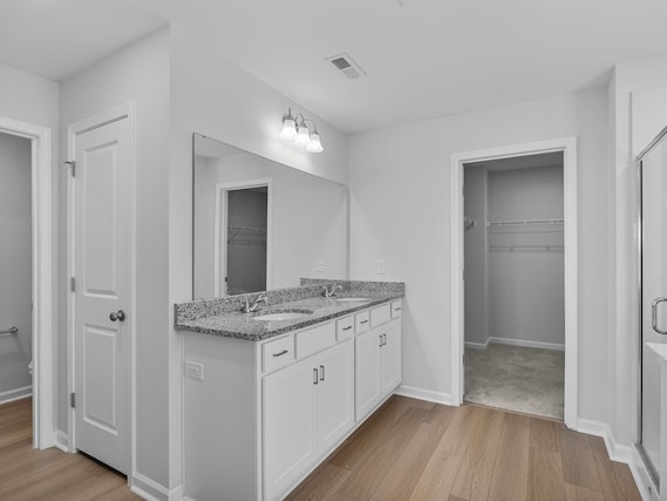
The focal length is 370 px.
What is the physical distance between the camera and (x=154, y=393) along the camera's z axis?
1976 mm

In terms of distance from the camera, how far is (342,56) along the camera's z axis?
224 cm

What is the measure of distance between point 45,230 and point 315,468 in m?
2.30

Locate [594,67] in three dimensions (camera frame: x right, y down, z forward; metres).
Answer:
(1.66, -1.16, 2.30)

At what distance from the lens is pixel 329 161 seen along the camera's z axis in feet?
11.0

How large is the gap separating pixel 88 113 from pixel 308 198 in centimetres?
157

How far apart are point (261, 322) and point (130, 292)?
2.50 feet

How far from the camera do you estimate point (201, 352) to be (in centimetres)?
190

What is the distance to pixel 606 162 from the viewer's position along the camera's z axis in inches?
99.1

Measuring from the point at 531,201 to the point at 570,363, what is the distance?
2798mm

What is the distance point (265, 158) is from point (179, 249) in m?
0.93

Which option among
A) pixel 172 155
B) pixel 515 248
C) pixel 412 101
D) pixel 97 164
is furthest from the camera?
pixel 515 248

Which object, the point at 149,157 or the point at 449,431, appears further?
the point at 449,431

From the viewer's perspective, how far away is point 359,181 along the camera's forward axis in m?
3.58

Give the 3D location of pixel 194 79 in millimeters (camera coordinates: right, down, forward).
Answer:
(-756, -931, 2057)

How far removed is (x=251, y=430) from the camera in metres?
1.72

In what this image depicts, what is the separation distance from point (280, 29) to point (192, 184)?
0.95 metres

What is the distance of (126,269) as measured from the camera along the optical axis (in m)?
2.13

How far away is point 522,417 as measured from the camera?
2.83 m

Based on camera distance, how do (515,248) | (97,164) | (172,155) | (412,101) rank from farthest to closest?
(515,248) > (412,101) > (97,164) > (172,155)

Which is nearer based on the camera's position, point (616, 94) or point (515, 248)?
point (616, 94)

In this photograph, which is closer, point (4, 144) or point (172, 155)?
point (172, 155)

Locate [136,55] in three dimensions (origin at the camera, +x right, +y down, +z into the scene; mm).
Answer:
(-1080, -1071, 2093)
